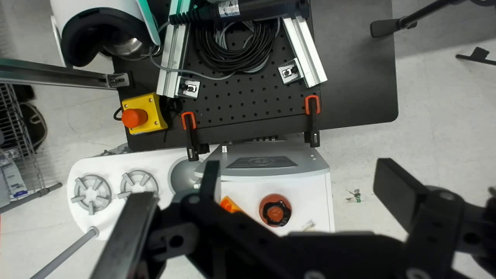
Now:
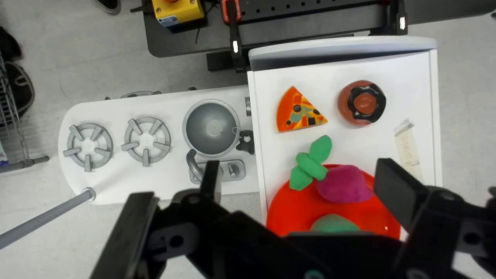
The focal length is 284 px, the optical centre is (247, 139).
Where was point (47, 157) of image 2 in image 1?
[60, 184]
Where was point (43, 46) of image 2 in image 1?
[53, 88]
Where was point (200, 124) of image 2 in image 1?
[182, 177]
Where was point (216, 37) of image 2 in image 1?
[179, 136]
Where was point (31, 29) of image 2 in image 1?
hidden
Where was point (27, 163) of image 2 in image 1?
[43, 192]
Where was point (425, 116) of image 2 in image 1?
[324, 218]
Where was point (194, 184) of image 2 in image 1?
hidden
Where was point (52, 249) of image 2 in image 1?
[68, 262]
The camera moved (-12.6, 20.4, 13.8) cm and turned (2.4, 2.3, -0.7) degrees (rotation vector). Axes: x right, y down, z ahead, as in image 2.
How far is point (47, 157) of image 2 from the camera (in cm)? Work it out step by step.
Same point in image 1: (60, 184)
Lens distortion: small
Without the rotation = (60, 184) rotated by (-2.4, -2.3, 0.7) degrees = (41, 195)
Parallax in y = 195 - 157 = 38 px
Pixels from centre = 195 - 139 = 56 px
Depth = (focal length · move down - pixels from centre · move ahead) / parallax = (284 · 20.4 - 56 · 13.8) / 38 = (5793.6 - 772.8) / 38 = 5020.8 / 38 = 132.1 cm
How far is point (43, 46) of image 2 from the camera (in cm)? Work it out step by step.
Same point in image 1: (53, 88)
Lens distortion: small
Without the rotation = (53, 88) rotated by (-2.4, -2.3, 0.7) degrees = (38, 96)
Parallax in y = 96 - 46 = 50 px
Pixels from centre = 96 - 139 = -43 px
Depth = (focal length · move down - pixels from centre · move ahead) / parallax = (284 · 20.4 - (-43) · 13.8) / 50 = (5793.6 - (-593.4)) / 50 = 6387 / 50 = 127.7 cm
